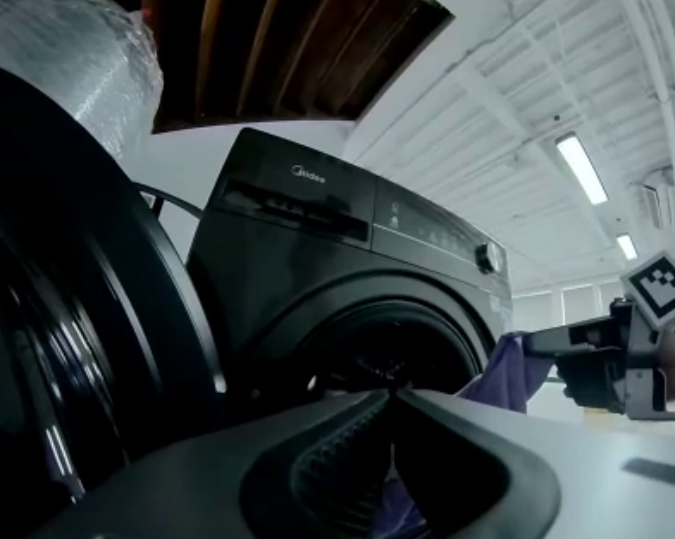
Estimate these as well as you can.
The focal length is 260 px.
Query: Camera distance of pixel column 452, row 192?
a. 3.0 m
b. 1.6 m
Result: a
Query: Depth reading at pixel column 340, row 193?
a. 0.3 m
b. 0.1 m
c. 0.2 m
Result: a
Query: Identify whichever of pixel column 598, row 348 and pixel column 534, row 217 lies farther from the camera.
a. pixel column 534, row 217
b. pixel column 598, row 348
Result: a
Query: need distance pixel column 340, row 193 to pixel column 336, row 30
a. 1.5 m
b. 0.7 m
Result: a
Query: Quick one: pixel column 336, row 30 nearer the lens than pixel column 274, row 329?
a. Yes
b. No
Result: b
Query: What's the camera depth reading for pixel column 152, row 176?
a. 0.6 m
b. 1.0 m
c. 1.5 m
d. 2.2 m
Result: c
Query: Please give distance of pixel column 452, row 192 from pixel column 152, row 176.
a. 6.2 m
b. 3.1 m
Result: b
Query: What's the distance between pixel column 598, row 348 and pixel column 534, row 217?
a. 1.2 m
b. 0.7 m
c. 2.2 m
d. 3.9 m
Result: d
